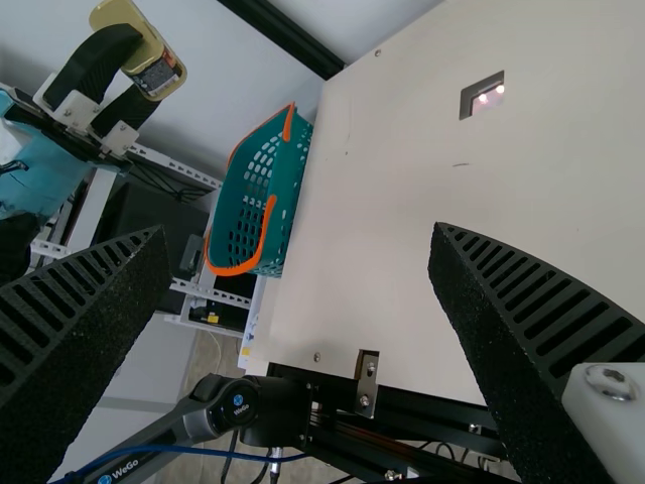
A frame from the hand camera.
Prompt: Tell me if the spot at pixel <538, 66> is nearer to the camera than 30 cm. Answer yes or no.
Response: no

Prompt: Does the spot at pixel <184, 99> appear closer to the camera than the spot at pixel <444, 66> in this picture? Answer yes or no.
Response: no

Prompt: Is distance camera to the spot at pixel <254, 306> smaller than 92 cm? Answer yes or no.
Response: no

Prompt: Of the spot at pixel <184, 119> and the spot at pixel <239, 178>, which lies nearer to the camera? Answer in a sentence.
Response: Comparing the spot at pixel <184, 119> with the spot at pixel <239, 178>, the nearer to the camera is the spot at pixel <239, 178>.

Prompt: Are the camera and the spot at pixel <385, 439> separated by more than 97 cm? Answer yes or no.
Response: no

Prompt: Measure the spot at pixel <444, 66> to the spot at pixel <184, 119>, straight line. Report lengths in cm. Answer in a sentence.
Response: In the real scene, the spot at pixel <444, 66> and the spot at pixel <184, 119> are separated by 90.7 cm, point to point.

